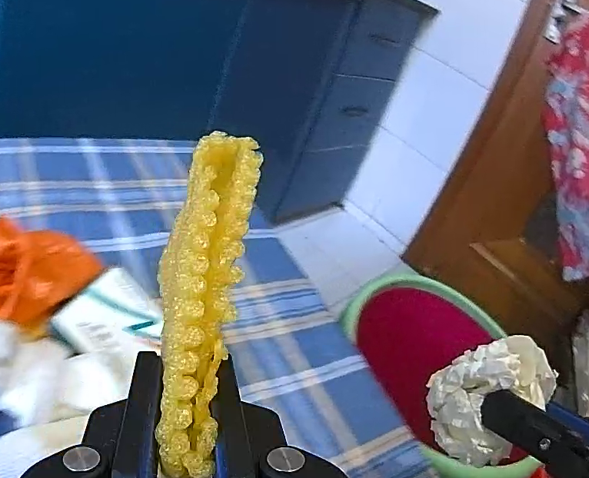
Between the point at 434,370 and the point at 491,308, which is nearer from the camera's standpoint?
the point at 434,370

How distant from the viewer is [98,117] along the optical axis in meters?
0.722

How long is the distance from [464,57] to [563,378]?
3.060 feet

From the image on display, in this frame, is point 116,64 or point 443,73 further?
point 443,73

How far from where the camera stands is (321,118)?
1.258 metres

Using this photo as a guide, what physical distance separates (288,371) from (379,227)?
4.500 ft

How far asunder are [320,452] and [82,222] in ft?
0.825

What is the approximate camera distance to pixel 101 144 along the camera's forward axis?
0.462 meters

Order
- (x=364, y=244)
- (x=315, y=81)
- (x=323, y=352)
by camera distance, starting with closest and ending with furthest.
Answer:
(x=323, y=352) → (x=315, y=81) → (x=364, y=244)

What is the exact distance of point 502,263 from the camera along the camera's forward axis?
1.378 m

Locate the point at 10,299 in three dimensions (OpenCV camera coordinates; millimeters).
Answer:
(-139, 30, 202)

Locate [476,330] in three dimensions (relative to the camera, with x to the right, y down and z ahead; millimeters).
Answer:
(214, 103, 514)

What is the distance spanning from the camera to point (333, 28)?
1043 mm

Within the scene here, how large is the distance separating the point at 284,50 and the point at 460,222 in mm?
795

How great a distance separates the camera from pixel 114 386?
0.197m

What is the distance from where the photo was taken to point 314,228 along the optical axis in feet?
5.068

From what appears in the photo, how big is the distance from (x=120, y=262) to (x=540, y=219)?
50.34 inches

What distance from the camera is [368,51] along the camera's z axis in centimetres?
121.9

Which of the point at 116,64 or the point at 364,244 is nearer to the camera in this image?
the point at 116,64

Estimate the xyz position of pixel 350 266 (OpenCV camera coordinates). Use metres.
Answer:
(0.174, 0.083, 1.468)

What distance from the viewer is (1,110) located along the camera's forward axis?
0.575m

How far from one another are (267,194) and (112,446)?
4.045ft

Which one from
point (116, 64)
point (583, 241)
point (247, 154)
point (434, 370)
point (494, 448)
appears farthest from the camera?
point (583, 241)
